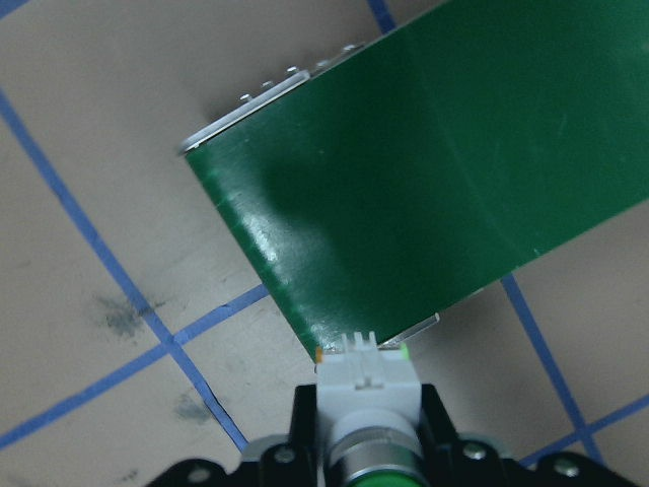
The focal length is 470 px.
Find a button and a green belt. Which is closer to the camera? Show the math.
Button: at (367, 391), depth ≈ 13.9 cm
Green belt: at (426, 172), depth ≈ 26.0 cm
Depths: 13.9 < 26.0
Closer: button
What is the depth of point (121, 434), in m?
0.368
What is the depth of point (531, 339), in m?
0.366
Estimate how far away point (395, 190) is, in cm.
26.1
